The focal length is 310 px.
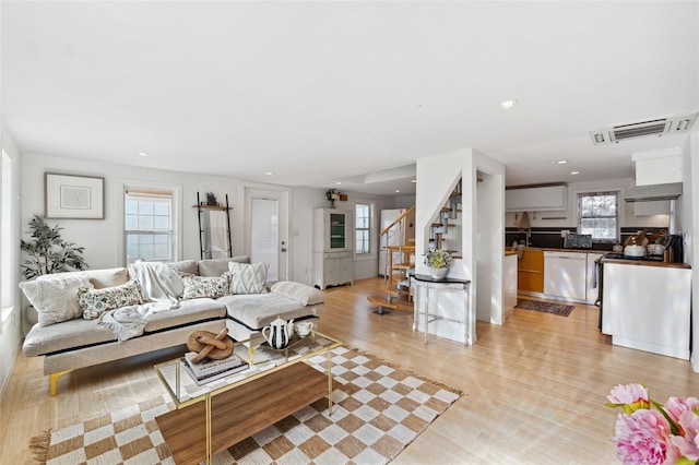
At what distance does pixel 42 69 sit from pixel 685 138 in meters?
5.19

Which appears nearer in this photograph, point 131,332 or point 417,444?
point 417,444

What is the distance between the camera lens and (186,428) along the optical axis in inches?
69.1

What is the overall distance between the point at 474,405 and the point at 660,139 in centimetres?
326

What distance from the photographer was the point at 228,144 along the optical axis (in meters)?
3.24

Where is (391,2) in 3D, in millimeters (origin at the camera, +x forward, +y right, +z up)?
(1213, 166, 906)

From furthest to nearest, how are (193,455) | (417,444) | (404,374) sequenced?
(404,374), (417,444), (193,455)

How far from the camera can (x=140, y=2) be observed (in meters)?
1.19

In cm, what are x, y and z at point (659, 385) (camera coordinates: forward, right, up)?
(255, 257, -127)

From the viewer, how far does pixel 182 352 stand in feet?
10.7

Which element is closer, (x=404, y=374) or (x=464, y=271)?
(x=404, y=374)

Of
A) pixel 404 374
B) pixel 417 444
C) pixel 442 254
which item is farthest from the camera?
pixel 442 254

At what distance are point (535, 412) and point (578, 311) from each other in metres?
3.49

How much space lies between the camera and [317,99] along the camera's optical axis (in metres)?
2.12

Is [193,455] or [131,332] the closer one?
[193,455]

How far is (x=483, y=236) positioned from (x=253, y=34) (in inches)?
153

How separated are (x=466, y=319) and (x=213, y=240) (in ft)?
13.1

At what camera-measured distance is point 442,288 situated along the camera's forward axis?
140 inches

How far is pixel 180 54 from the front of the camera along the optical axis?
5.08ft

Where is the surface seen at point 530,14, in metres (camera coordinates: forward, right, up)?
(1.28, 0.75, 0.91)

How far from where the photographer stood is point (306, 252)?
21.8 feet

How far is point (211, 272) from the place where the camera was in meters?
4.04

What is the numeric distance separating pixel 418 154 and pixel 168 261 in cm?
395
